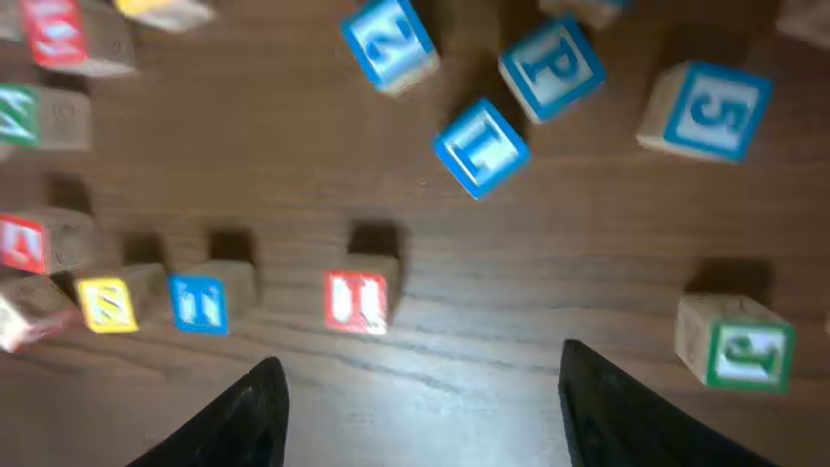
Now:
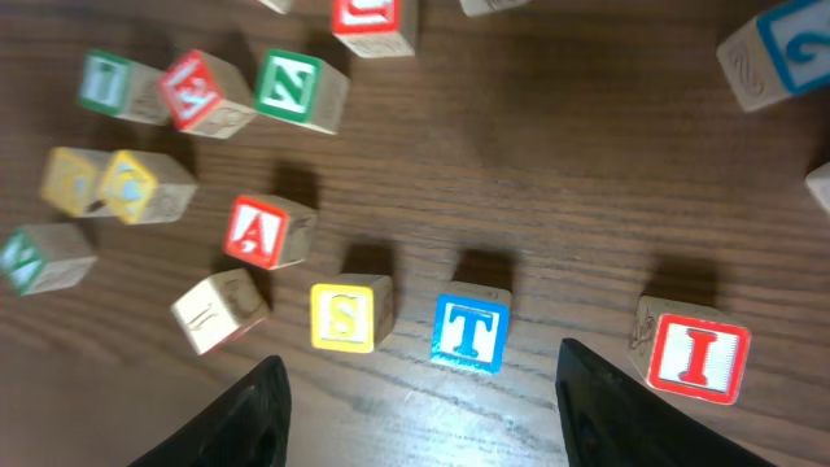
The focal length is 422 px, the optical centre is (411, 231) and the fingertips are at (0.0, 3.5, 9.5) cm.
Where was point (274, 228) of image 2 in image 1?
[37, 240]
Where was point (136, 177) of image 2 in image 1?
out of view
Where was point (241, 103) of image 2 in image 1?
out of view
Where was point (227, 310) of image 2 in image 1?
[16, 312]
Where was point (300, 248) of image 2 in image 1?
[78, 251]
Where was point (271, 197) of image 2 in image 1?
[43, 210]
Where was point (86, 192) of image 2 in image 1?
out of view
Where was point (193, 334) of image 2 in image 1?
out of view
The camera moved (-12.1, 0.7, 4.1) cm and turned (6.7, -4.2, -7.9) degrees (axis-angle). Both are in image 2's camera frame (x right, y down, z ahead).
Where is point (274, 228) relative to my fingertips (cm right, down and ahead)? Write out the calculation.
In image 1: (37, 240)
Lens distortion: small
Without the rotation = (37, 240) rotated by (-6.7, 4.2, 7.9) degrees = (87, 241)
Parallax in x = 87 - 274 = -187 px
Pixels from centre = 87 - 411 = -324 px
Depth = (focal length * move right - pixels from centre * move ahead) / parallax = (422 * (-12.1) - (-324) * 4.1) / (-187) = (-5106.2 - (-1328.4)) / (-187) = -3777.8 / (-187) = 20.2 cm
Right of the camera = (x - centre x) * depth / focal length = (274 - 411) * 20.2 / 422 = -6.6 cm
Down from the camera = (y - centre y) * depth / focal length = (228 - 231) * 20.2 / 422 = -0.1 cm
From the fingertips = (right, down, depth) - fingertips = (-6.6, -0.1, 20.2) - (0.0, 3.5, 9.5) = (-6.6, -3.6, 10.7) cm
Would the fingertips close on that exact spot? no
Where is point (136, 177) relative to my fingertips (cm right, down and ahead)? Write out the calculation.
In image 1: out of view, so can't triangulate
Estimated depth: about 21.5 cm
Right of the camera = (x - centre x) * depth / focal length = (136 - 411) * 21.5 / 422 = -14.0 cm
Down from the camera = (y - centre y) * depth / focal length = (177 - 231) * 21.5 / 422 = -2.8 cm
From the fingertips = (right, down, depth) - fingertips = (-14.0, -2.8, 21.5) - (0.0, 3.5, 9.5) = (-14.0, -6.3, 12.0) cm
Would the fingertips close on that exact spot? no
